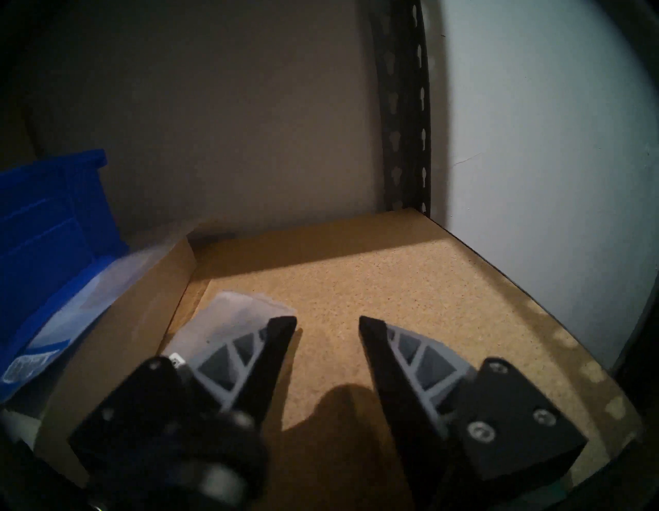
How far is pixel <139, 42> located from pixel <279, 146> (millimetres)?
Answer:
Roughly 185 mm.
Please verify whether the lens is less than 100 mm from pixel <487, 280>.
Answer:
Nope.
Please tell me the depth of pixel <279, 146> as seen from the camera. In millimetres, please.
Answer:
Roughly 258 mm.
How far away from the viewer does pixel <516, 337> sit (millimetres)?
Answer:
Roughly 109 mm.
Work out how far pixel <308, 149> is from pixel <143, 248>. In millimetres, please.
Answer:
Roughly 183 mm.
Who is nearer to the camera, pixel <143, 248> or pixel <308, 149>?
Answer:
Pixel <143, 248>.
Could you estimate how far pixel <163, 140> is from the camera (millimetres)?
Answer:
Roughly 242 mm.
